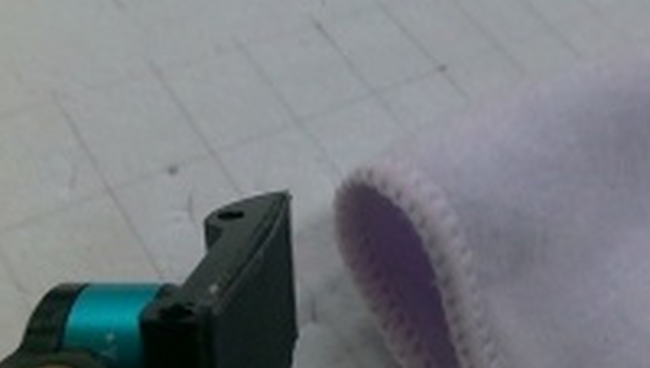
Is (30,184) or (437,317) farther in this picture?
(30,184)

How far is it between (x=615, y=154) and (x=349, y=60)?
0.208 ft

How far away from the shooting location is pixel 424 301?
97mm

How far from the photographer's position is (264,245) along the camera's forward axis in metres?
0.085

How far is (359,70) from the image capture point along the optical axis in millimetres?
162

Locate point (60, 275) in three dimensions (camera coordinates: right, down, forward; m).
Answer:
(-0.043, 0.015, 0.120)

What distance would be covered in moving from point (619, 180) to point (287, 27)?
0.269 feet

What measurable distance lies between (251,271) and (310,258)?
0.166 feet

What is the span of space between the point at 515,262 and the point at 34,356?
6.7 cm

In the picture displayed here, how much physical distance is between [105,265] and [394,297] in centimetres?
5.2

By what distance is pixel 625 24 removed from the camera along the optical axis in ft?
0.629

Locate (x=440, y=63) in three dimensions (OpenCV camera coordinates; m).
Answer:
(0.028, -0.029, 0.168)

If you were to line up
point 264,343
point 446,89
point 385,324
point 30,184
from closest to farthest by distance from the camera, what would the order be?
point 264,343 < point 385,324 < point 30,184 < point 446,89

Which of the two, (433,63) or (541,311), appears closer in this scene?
(541,311)

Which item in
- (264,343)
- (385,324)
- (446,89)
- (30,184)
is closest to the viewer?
(264,343)

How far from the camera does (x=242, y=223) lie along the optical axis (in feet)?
0.297

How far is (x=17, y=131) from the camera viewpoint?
0.137 metres

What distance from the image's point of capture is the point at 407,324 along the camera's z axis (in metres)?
0.099

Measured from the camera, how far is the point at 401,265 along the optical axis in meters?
0.099

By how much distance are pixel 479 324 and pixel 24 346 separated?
0.176ft

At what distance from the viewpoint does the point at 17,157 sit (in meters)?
0.133

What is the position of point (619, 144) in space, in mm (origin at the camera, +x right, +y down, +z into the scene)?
(58, -8, 133)

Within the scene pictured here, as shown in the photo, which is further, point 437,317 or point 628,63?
point 628,63
